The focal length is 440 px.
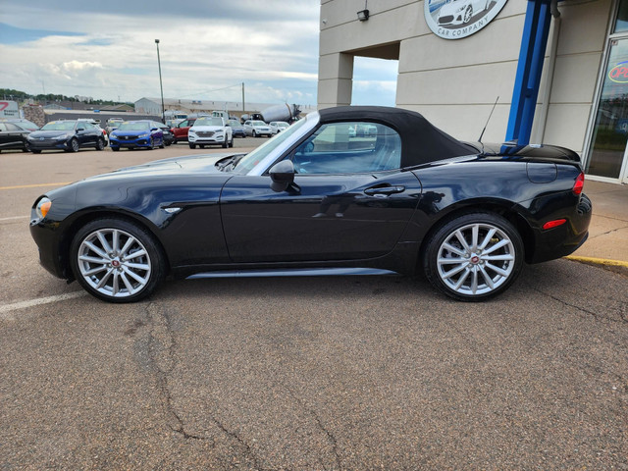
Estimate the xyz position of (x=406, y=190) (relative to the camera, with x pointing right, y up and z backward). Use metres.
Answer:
(0.68, 0.33, -3.21)

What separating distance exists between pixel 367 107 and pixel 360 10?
11178mm

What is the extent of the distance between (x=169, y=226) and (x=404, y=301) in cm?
186

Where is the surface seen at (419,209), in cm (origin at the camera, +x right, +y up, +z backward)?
(77, 19, -322)

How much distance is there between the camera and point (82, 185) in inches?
130

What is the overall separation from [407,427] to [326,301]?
57.1 inches

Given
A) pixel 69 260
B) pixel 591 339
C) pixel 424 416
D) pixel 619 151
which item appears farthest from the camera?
pixel 619 151

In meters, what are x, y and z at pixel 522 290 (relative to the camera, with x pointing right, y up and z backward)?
(1.70, -0.45, -3.57)

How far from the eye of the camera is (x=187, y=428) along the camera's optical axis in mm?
2027

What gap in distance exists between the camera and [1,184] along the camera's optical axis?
895cm

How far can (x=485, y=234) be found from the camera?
10.8 ft

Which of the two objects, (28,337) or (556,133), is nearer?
(28,337)

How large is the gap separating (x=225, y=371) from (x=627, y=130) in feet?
27.6

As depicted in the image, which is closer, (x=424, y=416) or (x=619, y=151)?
(x=424, y=416)

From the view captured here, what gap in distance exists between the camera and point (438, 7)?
10398 mm

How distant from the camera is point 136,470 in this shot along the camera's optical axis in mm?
1790

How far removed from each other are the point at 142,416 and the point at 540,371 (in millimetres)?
2125

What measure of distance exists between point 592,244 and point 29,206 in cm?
771

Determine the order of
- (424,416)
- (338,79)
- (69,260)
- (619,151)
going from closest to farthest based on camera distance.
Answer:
1. (424,416)
2. (69,260)
3. (619,151)
4. (338,79)

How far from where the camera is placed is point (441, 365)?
99.4 inches

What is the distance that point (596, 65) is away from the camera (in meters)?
7.95

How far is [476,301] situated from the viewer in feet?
11.0

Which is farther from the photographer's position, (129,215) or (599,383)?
(129,215)
